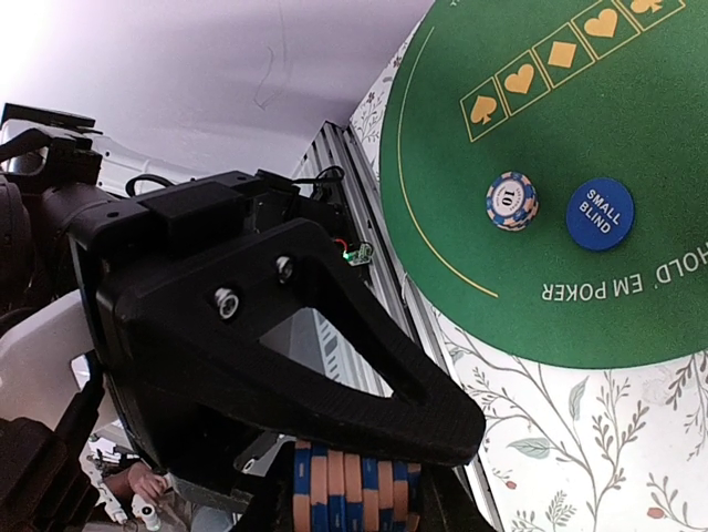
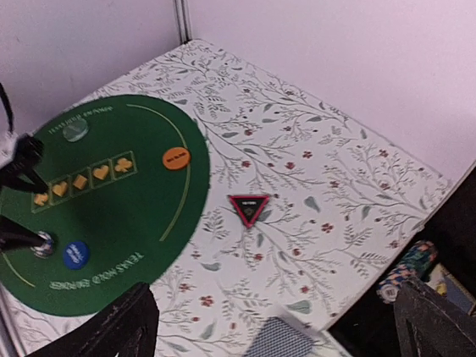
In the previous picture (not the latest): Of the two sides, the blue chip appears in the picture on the right.
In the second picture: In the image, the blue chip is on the left.
